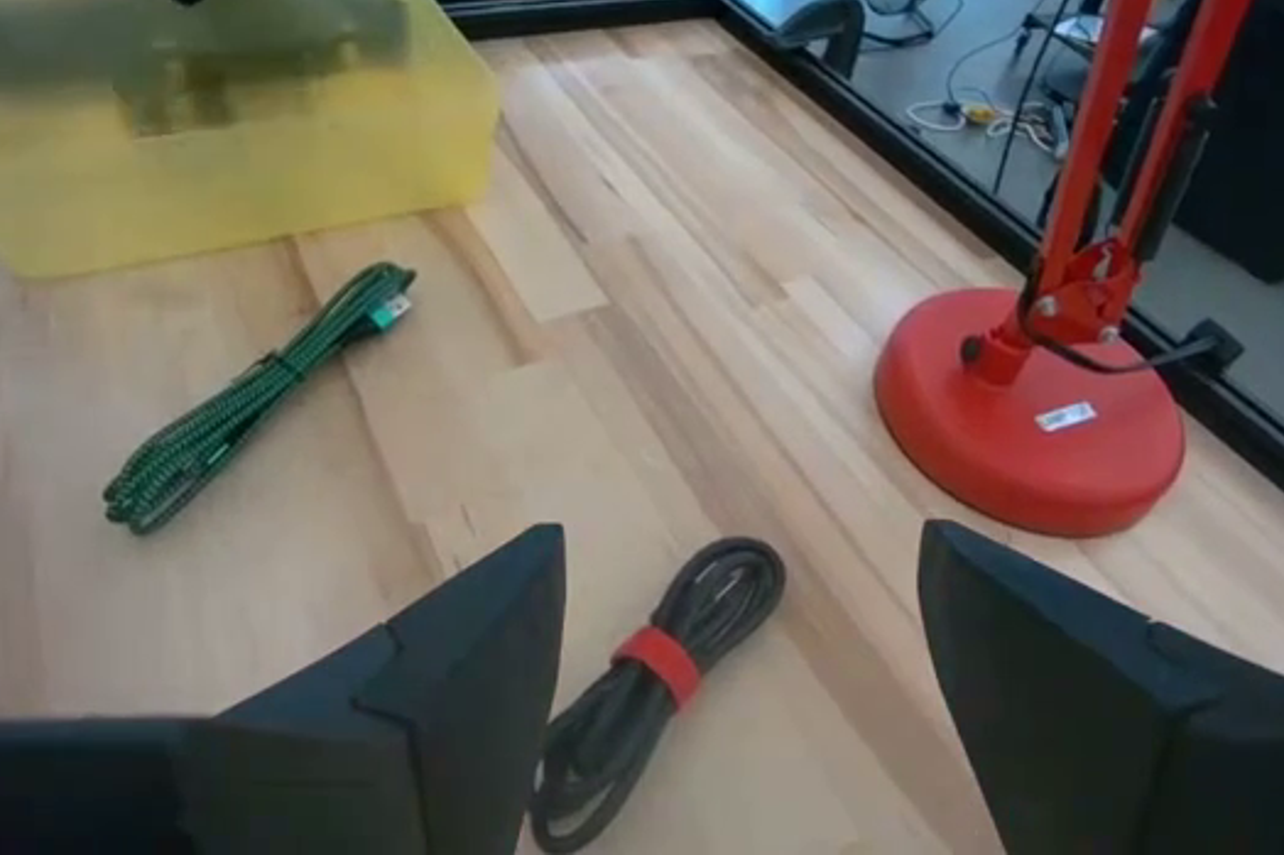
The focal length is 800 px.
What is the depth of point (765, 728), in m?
0.277
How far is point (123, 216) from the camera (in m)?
0.366
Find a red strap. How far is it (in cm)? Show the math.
Position in the image: (650, 645)
Edges: (631, 640), (695, 689)
Size in pixels = √((695 − 631)² + (689 − 640)²) = 81 px
Real size ≈ 2.7 cm
Depth = focal length × real size / size in pixels = 800 × 2.7 / 81 = 26.7 cm
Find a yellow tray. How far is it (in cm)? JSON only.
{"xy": [52, 79], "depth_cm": 45.6}
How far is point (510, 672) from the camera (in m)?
0.077
